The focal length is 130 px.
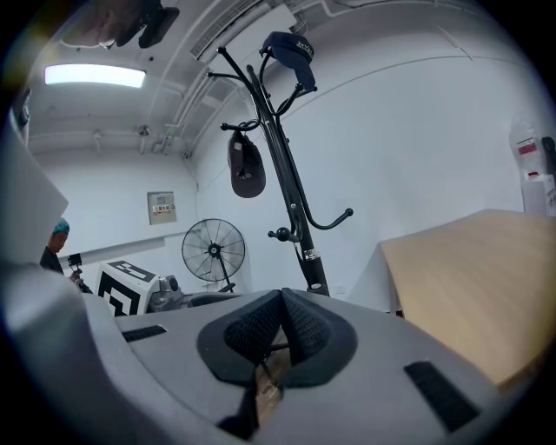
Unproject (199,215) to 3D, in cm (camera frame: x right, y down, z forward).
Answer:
(-154.7, -13.4, 228.9)

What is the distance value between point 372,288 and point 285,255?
0.894 metres

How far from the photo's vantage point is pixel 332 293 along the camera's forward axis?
3.801 feet

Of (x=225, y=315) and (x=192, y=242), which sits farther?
(x=192, y=242)

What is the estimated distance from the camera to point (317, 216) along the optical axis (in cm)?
114.5

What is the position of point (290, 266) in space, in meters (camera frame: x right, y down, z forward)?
(0.110, 0.460, 1.353)

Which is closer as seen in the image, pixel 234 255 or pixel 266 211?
pixel 266 211

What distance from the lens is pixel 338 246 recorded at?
1079 mm

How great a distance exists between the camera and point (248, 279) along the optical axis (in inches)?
69.16

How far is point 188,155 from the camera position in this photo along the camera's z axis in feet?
7.327

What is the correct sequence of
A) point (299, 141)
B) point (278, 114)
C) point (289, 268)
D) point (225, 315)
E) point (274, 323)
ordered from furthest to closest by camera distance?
point (289, 268)
point (299, 141)
point (278, 114)
point (274, 323)
point (225, 315)

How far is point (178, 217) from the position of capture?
196.7 centimetres

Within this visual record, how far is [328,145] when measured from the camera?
1006mm

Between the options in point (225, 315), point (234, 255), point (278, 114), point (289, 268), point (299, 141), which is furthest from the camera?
point (234, 255)

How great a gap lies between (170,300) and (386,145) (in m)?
1.340

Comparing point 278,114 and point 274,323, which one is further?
point 278,114

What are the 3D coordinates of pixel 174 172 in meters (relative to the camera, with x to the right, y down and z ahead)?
(-2.024, -0.964, 2.025)

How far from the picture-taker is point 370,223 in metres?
0.919

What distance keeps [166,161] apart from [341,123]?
9.583 feet

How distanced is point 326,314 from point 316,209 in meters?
1.135

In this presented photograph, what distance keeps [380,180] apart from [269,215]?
1.085 meters

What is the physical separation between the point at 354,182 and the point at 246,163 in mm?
855

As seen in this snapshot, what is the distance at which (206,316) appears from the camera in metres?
0.056
